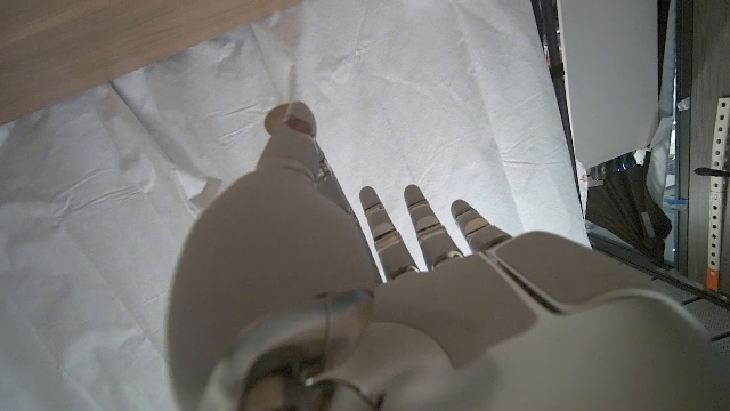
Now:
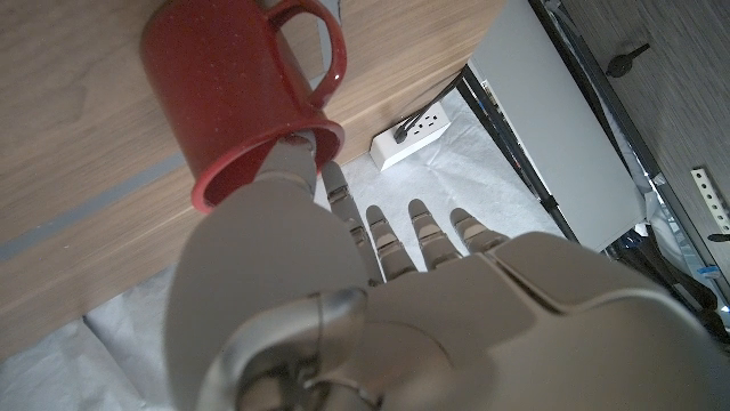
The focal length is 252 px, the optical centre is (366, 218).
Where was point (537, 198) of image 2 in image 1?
[547, 61]
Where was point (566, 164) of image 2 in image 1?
[598, 68]
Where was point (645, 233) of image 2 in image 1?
[641, 160]
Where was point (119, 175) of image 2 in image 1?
out of view
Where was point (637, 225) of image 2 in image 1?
[638, 150]
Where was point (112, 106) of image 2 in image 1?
out of view
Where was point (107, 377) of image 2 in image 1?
[141, 143]
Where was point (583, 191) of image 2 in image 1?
[602, 102]
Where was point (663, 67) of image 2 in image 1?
out of view
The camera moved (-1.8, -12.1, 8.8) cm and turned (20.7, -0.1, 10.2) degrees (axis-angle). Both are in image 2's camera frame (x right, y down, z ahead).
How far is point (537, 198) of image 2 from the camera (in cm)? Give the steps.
In image 1: (547, 61)
Lens distortion: small, but non-square pixels can throw off triangulation
Depth ~ 53.8 cm
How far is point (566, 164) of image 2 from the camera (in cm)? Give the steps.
In image 1: (598, 68)
Lens distortion: small, but non-square pixels can throw off triangulation
Depth ~ 133.4 cm
